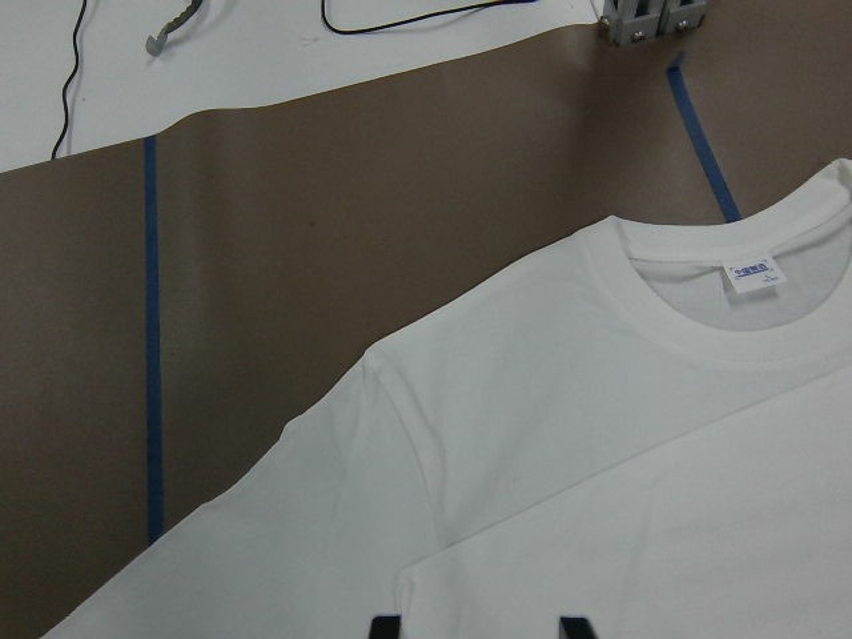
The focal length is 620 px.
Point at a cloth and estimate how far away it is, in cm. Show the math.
Pixel: (610, 345)
Edges: (408, 327), (513, 515)
Size in the image = √((513 - 408)² + (515 - 327)²) = 215 px
Real size ≈ 13.3 cm
Depth = focal length · real size / size in the image = 620 · 13.3 / 215 = 38.4 cm
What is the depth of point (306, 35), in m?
0.654
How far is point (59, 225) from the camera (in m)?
0.473
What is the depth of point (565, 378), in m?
0.376
